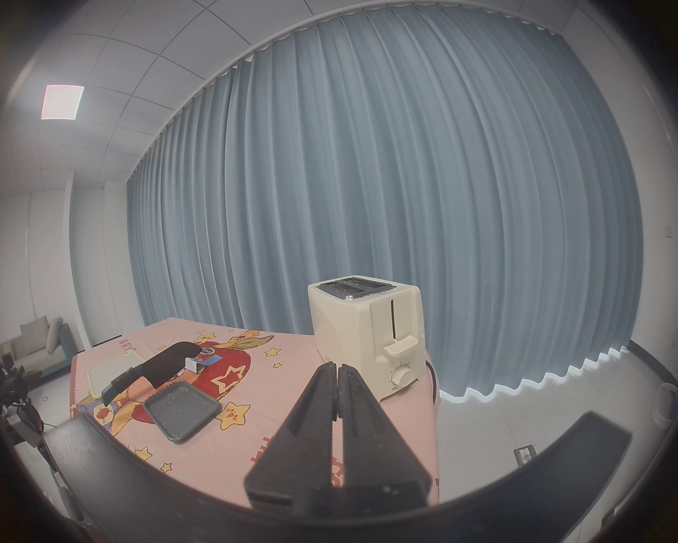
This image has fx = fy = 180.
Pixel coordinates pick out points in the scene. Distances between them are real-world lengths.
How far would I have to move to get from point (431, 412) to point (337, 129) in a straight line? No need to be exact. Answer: They're about 1.17 meters apart.
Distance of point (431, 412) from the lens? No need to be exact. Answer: Roughly 0.19 meters from the viewpoint.
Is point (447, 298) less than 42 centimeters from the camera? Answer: No
